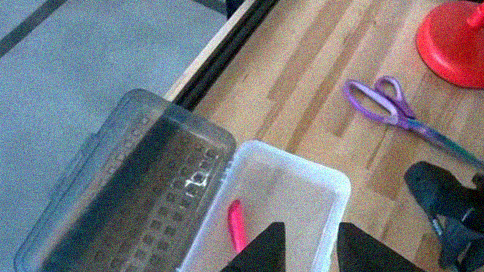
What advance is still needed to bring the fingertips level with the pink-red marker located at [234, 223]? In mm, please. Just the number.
237
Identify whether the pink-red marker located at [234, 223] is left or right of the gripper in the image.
left
